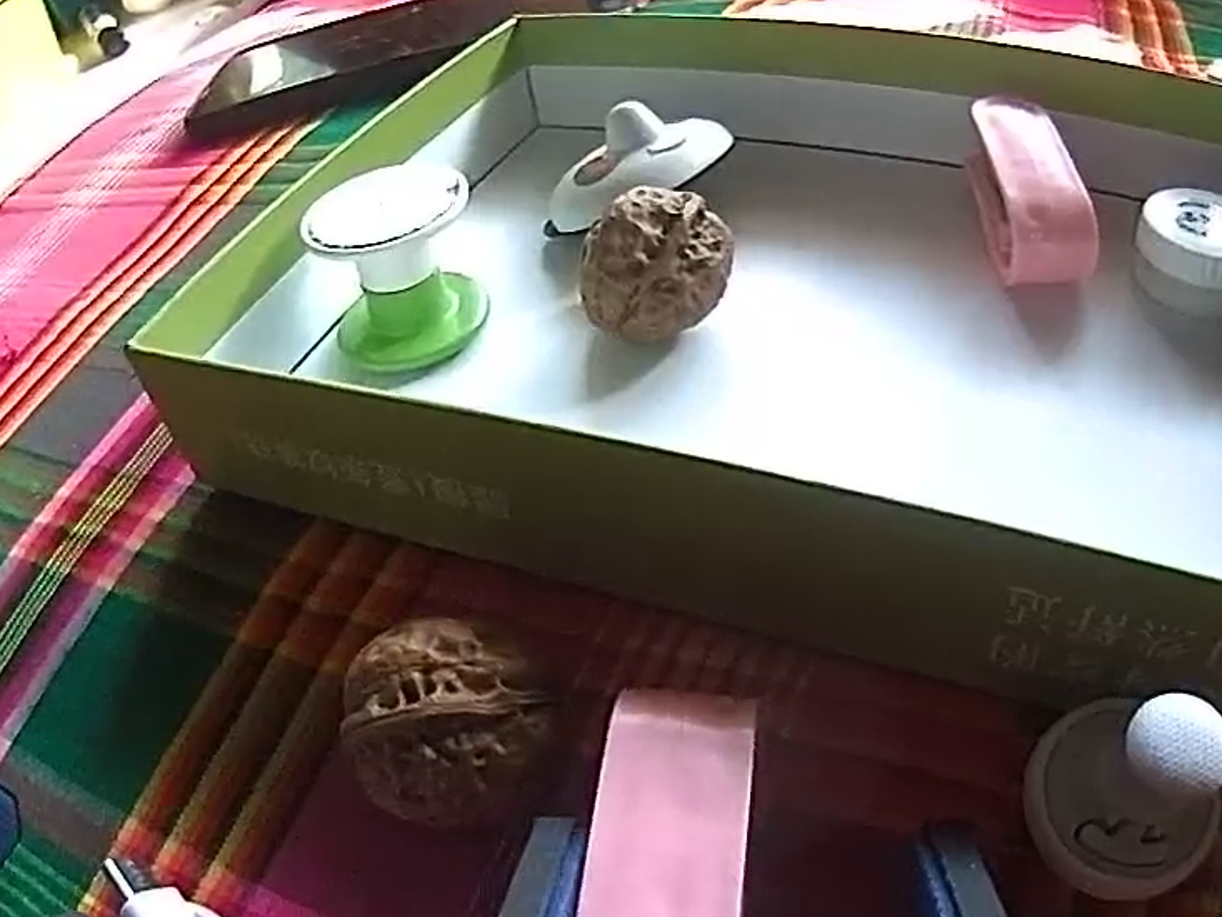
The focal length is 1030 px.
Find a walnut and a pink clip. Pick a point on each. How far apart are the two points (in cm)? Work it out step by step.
Walnut: pixel (659, 250), depth ≈ 18.0 cm
Pink clip: pixel (677, 769), depth ≈ 11.8 cm
Offset in the image plane ≈ 8.3 cm
Depth offset = 18.0 − 11.8 = 6.2 cm
Distance = √(offset in the image plane² + depth offset²) = √(8.3² + 6.2²) = 10.4 cm
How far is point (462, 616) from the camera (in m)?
0.161
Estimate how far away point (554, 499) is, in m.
0.143
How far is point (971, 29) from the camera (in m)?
0.295
